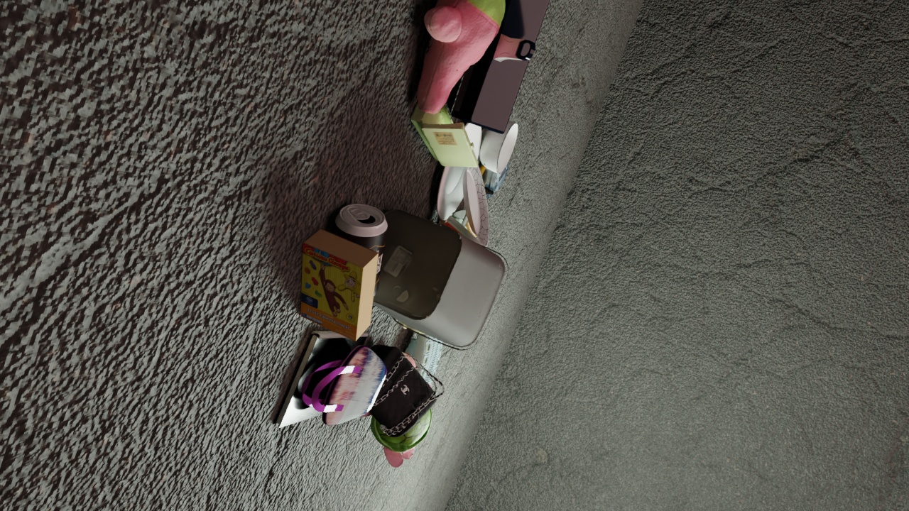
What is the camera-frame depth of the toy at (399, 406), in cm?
133.7
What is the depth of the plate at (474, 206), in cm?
131.7
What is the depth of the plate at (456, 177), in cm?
128.8
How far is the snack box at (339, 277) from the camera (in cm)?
86.8
